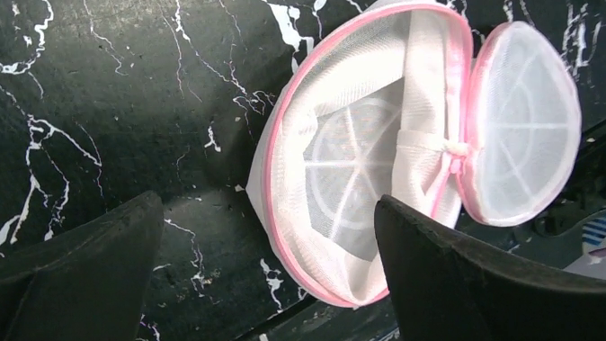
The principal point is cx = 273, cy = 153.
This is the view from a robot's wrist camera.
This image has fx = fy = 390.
Query: Assuming camera axes x right, y up, z backward, what's the position vector of the lid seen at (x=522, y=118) with respect to the gripper fingertips, in centimetres?
Result: 21.5, 4.7, -17.8
